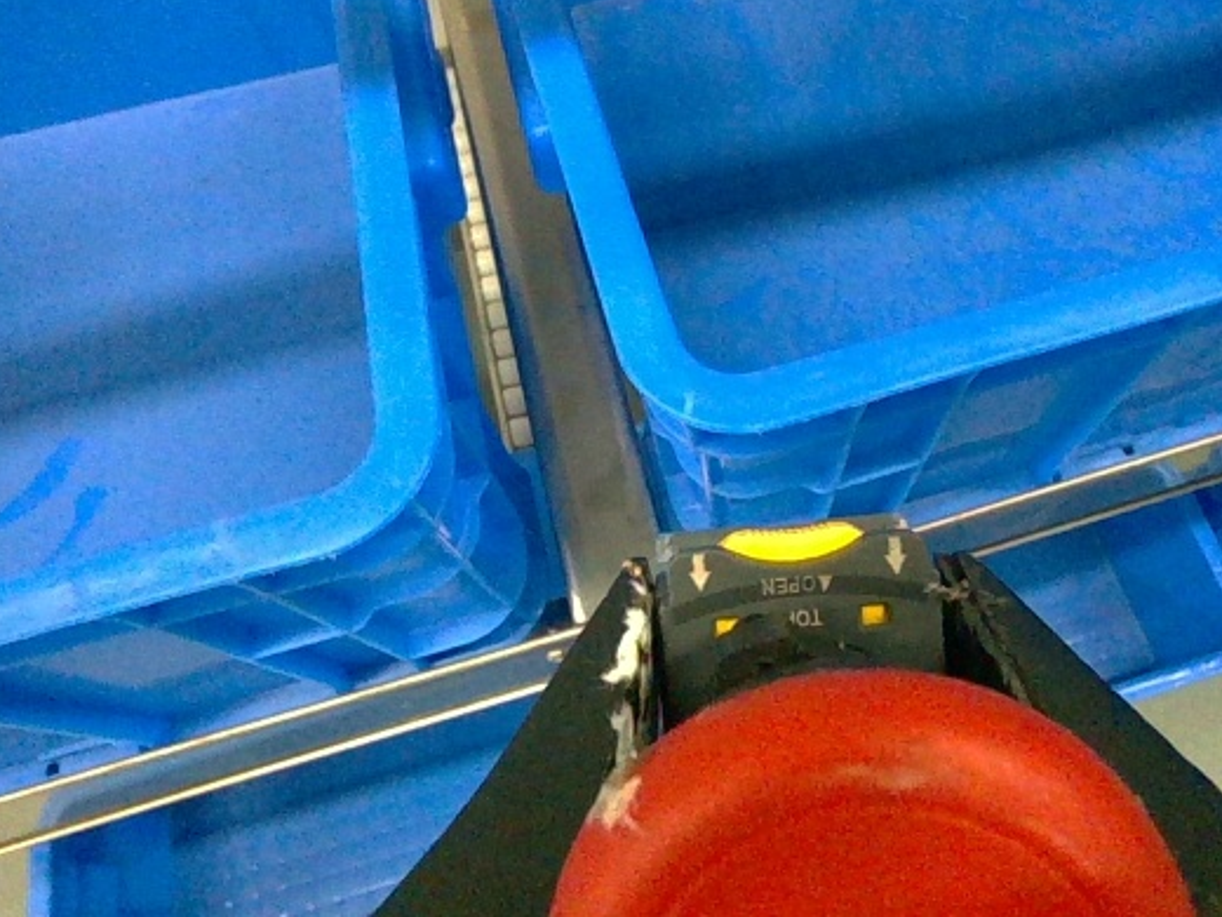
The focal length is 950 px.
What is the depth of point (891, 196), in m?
0.44
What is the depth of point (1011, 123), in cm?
45.5
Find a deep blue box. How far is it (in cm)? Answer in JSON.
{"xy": [233, 34], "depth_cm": 44.0}
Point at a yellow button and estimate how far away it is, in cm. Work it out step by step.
Location: (776, 546)
Endpoints: (725, 549), (858, 538)
Apparent size = √((858 − 725)² + (549 − 538)²) = 133 px
Real size ≈ 1.3 cm
Distance from the camera = focal length × real size / apparent size = 950 × 1.3 / 133 = 9.3 cm
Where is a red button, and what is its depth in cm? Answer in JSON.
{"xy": [854, 793], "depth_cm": 6.1}
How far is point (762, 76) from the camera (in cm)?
46.5
